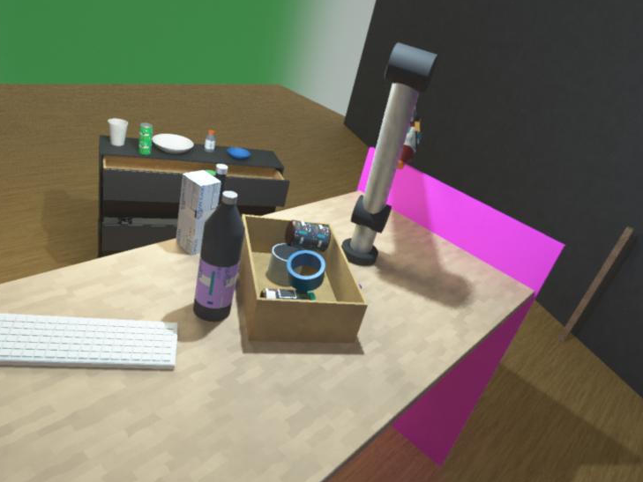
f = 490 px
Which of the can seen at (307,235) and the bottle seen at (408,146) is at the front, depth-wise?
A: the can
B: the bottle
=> A
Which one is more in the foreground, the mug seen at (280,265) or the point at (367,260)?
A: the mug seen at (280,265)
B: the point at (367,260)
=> A
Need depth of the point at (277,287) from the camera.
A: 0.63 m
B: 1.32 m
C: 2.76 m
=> B
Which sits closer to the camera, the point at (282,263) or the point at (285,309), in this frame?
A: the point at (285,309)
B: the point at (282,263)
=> A
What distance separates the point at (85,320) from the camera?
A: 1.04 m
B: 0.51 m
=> A
